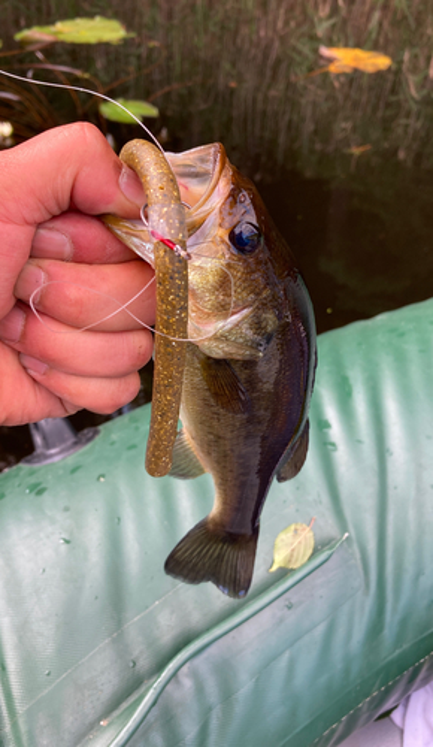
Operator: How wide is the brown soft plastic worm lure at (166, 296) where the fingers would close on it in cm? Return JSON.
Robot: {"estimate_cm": 0.9}
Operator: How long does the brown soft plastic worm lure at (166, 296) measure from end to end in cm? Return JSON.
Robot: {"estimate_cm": 10.2}
